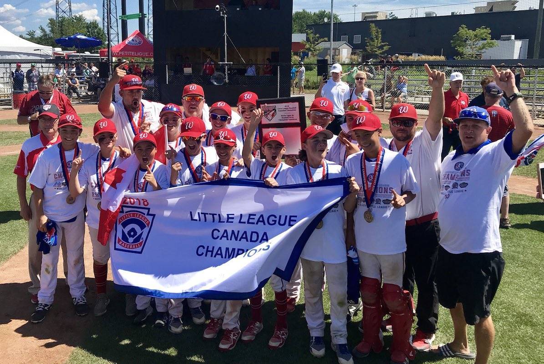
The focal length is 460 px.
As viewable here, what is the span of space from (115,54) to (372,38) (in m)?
37.9

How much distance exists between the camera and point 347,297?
16.0 ft

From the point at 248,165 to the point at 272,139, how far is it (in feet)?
1.76

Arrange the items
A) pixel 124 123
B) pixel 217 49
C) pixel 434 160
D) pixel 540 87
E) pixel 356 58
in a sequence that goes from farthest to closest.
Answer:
pixel 356 58 → pixel 217 49 → pixel 540 87 → pixel 124 123 → pixel 434 160

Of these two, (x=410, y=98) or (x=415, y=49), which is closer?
(x=410, y=98)

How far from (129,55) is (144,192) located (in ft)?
94.1

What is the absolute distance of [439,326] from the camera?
5.42 meters

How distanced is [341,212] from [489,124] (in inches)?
64.0

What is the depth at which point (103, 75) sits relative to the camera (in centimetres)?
2377

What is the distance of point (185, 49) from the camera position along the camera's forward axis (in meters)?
30.3

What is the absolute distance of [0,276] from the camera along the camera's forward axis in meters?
6.67

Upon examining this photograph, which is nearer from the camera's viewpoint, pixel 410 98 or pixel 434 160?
pixel 434 160

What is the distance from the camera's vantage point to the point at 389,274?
4531 mm

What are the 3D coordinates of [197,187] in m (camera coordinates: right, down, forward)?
(-0.83, 0.07, 5.18)

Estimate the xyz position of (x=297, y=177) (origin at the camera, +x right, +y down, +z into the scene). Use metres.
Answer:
(0.26, -0.04, 4.88)

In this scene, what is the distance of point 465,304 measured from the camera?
4.25 meters

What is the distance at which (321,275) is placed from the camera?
480cm

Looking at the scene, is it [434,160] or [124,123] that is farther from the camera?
[124,123]

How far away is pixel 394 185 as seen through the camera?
4.46m

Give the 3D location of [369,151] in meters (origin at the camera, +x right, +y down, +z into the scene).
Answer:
(0.96, -0.30, 4.57)

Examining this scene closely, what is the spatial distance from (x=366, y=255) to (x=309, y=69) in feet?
168

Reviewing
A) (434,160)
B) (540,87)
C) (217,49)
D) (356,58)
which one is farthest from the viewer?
(356,58)

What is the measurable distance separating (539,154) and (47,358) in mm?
14052
